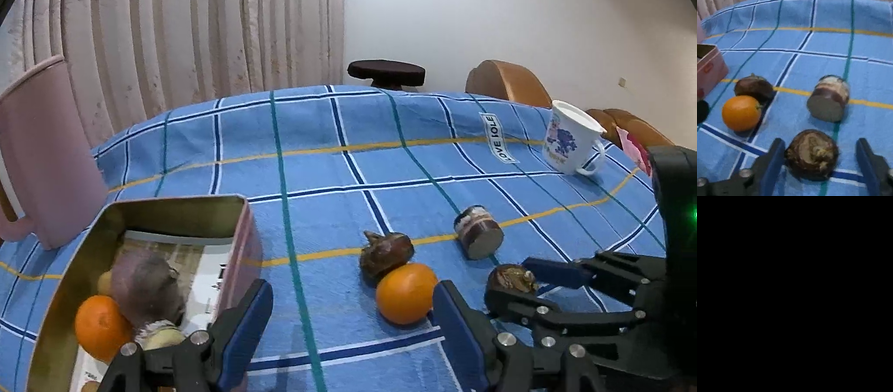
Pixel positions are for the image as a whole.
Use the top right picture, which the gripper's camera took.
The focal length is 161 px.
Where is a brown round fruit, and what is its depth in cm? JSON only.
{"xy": [812, 154], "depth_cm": 10.9}
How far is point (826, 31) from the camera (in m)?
0.28
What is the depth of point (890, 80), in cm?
18.3
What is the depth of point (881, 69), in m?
0.20
